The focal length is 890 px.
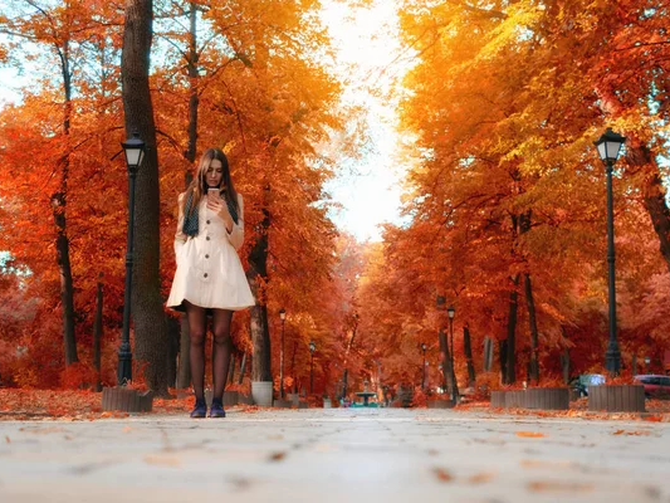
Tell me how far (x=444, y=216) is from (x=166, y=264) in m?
8.43

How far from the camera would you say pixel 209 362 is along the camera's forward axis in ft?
146

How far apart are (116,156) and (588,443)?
16.5 metres

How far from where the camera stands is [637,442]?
4.67m

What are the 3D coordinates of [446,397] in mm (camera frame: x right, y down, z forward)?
(4420, 5788, 35250)

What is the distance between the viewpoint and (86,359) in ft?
122

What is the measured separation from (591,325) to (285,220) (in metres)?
31.6

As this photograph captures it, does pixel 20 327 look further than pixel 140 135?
Yes

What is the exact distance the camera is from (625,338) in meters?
52.4

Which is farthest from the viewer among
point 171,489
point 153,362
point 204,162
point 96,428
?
point 153,362

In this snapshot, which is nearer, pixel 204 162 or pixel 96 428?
pixel 96 428

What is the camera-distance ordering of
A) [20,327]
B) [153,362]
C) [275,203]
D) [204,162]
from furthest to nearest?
[20,327], [275,203], [153,362], [204,162]

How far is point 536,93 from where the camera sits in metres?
19.5

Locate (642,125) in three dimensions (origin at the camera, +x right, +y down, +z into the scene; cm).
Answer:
(566, -232, 1644)

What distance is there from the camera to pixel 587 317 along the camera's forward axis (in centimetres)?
5001

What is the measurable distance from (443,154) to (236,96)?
6.47 metres

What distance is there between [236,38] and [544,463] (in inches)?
638

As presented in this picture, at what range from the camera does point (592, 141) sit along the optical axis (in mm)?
17366

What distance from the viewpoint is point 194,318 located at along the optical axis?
26.0 ft

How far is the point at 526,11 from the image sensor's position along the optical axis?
18492 millimetres

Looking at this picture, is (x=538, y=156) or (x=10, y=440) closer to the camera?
(x=10, y=440)

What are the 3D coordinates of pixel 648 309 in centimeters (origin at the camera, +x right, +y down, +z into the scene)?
(1690, 316, 4833)

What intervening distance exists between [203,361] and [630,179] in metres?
12.5
